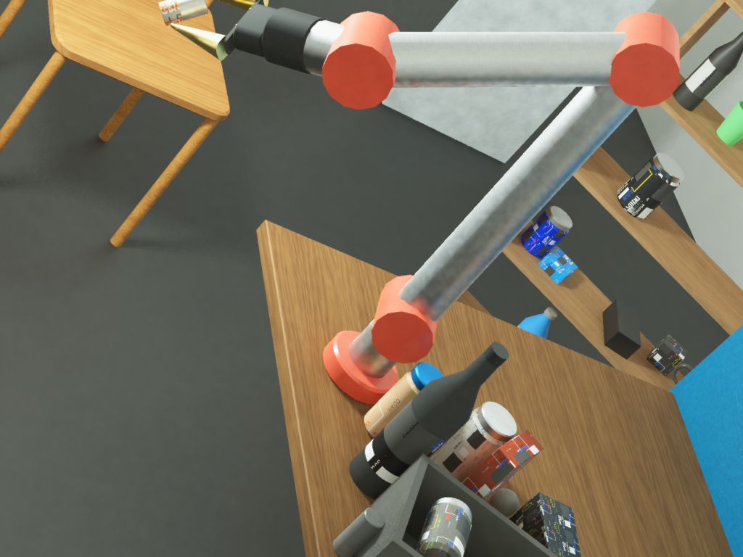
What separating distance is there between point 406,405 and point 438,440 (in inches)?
2.77

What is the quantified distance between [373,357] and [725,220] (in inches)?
146.24

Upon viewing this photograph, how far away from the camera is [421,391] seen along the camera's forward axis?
2.40 meters

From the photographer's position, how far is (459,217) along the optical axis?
5.19 m

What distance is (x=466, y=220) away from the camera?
2466mm

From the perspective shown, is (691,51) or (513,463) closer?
(513,463)

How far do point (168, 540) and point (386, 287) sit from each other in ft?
3.72

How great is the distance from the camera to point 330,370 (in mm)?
2594

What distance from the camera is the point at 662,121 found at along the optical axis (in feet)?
21.37

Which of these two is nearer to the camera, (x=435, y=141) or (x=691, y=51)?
(x=435, y=141)

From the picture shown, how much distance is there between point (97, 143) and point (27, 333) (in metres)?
0.77

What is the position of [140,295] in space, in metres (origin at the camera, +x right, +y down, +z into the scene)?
(-0.533, 0.039, 3.987)

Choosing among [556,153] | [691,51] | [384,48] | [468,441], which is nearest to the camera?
[384,48]

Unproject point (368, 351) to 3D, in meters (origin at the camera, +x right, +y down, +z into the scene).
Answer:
(-0.005, 0.109, 2.580)

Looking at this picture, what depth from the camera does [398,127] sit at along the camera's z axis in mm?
5340

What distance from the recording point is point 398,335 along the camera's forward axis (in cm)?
253.3

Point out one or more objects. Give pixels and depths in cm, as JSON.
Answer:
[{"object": "ball", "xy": [505, 502], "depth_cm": 260.0}, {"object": "battery", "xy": [182, 10], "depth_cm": 234.2}]

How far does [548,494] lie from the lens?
2.75m
